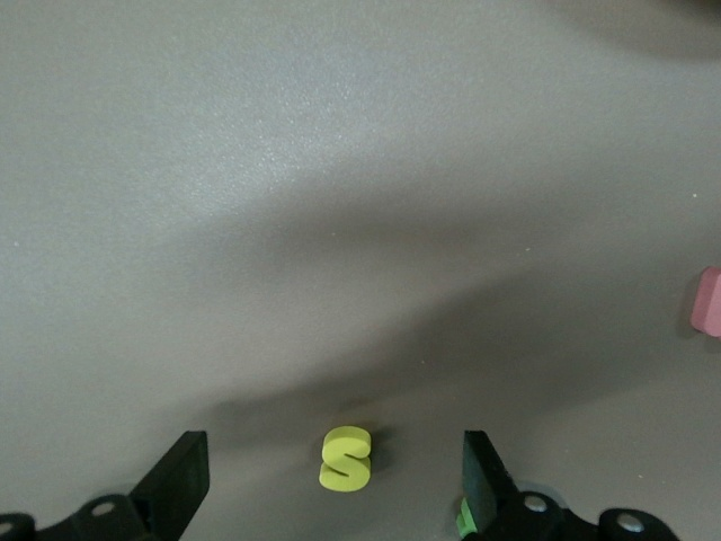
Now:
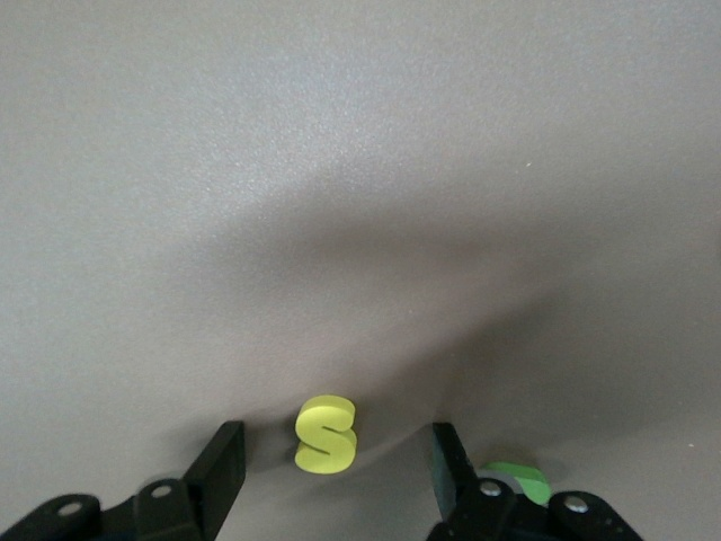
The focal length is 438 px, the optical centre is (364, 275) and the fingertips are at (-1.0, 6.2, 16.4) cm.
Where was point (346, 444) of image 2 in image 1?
[362, 468]
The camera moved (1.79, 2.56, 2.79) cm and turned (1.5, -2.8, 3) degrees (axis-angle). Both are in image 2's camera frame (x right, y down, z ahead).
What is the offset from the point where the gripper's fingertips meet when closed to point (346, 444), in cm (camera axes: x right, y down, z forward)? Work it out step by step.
Same point in image 1: (362, 468)
Lens distortion: small
Without the rotation = (362, 468) rotated by (-1.5, 2.8, -3) degrees = (394, 481)
Disparity in x = 394 - 346 = 48 px
Pixels from centre = 394 - 364 = 30 px
Depth = (focal length × move right - pixels from centre × move ahead) / disparity = (438 × 1.79 - 30 × 2.79) / 48 = (784.02 - 83.7) / 48 = 700.32 / 48 = 14.6 cm
Right of the camera = (x - centre x) × depth / focal length = (346 - 364) × 14.6 / 438 = -0.6 cm
Down from the camera = (y - centre y) × depth / focal length = (444 - 275) × 14.6 / 438 = 5.6 cm
Offset = (right, down, depth) - fingertips = (-0.6, 5.6, 14.6) - (-1.0, 6.2, 16.4) = (0.4, -0.6, -1.8) cm
Would closing now pinch that exact spot? yes
